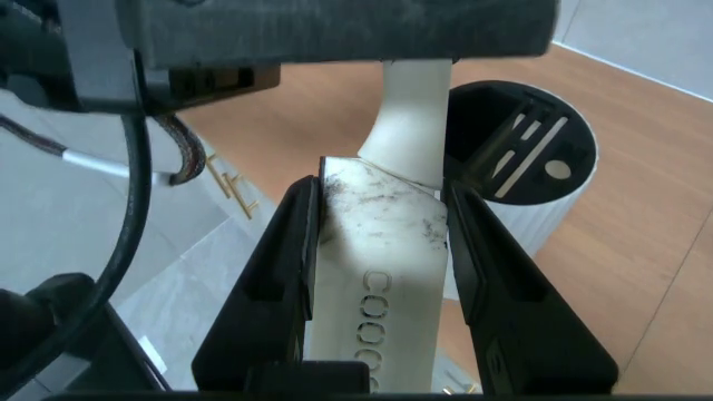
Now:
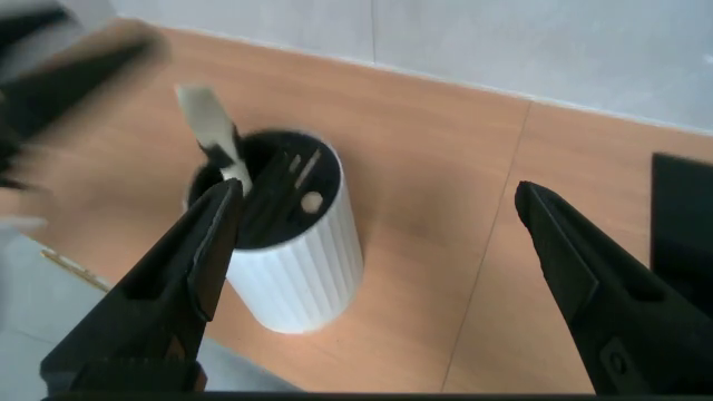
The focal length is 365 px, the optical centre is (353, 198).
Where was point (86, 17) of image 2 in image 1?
out of view
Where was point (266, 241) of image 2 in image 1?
[511, 197]
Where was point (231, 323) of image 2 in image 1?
hidden
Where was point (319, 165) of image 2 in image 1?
[565, 133]
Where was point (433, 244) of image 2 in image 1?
[612, 253]
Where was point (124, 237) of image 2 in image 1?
[286, 161]
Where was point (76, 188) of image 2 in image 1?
[245, 105]
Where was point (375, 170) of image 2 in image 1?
hidden
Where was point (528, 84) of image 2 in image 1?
out of view
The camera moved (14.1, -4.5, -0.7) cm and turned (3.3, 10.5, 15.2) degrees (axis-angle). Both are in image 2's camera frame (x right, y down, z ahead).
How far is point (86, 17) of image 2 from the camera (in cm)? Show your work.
Match in image 1: out of view, so can't triangulate
Depth ~ 95.6 cm
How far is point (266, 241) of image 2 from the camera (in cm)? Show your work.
Match in image 1: (511, 197)
Lens distortion: small
With the camera's turn undone = (511, 197) rotated by (-3.3, -10.5, -15.2) degrees = (435, 187)
Parallax in x = 435 - 266 = 169 px
Pixels from centre = 435 - 353 = 82 px
Depth = (focal length * move right - pixels from centre * move ahead) / parallax = (365 * 14.1 - 82 * (-0.7)) / 169 = (5146.5 - (-57.4)) / 169 = 5203.9 / 169 = 30.8 cm
